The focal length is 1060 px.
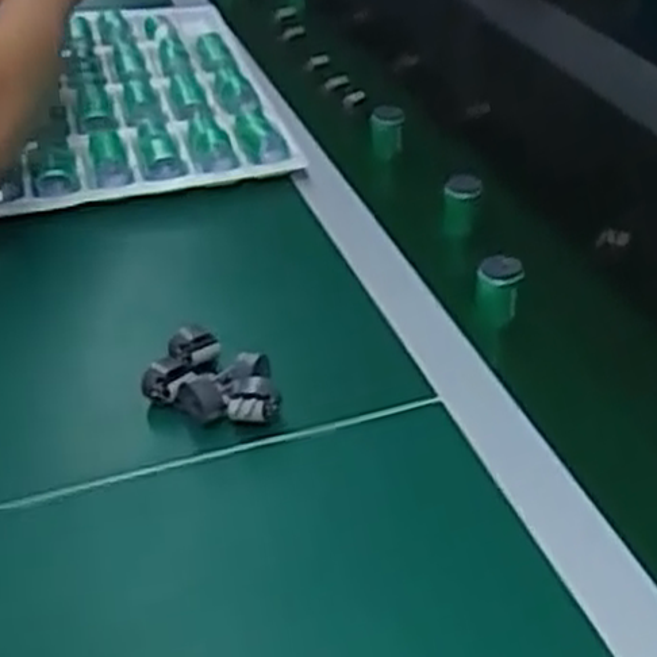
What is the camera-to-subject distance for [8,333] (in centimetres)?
81.7

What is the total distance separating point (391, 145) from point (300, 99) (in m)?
0.156

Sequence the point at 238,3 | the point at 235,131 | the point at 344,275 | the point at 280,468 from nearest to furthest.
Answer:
the point at 280,468, the point at 344,275, the point at 235,131, the point at 238,3

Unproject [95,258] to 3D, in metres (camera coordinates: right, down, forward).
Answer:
(-0.181, -0.054, 0.828)

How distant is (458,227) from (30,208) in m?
0.337

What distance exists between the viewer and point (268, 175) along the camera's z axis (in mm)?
844

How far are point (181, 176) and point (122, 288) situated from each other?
102 mm

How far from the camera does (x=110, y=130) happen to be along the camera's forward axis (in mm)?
943

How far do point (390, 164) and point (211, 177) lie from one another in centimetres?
17.1

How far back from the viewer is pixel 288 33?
109.4 centimetres

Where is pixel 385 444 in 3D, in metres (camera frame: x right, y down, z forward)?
(0.034, 0.068, 0.624)

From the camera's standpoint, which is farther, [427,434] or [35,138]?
[35,138]

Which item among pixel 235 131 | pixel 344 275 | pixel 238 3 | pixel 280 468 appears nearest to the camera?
pixel 280 468

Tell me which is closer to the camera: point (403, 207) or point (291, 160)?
point (291, 160)

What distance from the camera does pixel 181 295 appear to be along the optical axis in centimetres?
81.6

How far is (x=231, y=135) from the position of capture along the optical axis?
87.6cm

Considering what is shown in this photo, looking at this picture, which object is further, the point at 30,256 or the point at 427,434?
the point at 30,256

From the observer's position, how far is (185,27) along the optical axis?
1.116m

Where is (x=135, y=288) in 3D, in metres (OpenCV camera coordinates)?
(-0.148, -0.031, 0.819)

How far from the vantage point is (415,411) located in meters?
0.623

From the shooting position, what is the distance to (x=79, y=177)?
2.814 feet

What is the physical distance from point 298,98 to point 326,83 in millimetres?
58

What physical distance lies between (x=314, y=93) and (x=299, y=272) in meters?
0.264
